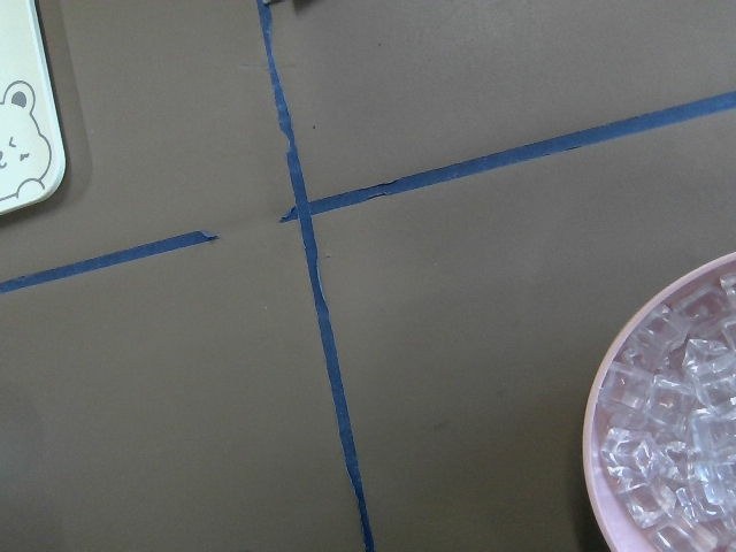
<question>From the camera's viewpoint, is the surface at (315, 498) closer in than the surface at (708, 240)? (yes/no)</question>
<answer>No.</answer>
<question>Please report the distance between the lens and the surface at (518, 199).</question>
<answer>35.7 cm.</answer>
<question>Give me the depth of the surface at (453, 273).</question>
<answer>36.8 cm.</answer>
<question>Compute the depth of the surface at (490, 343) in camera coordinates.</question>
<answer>36.3 cm.</answer>
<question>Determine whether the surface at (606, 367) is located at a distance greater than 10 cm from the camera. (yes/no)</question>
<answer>Yes.</answer>
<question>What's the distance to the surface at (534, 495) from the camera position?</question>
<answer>35.7 cm.</answer>
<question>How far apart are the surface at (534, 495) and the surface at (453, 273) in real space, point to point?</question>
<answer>15.8 cm.</answer>
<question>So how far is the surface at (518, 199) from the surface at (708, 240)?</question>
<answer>11.8 cm.</answer>
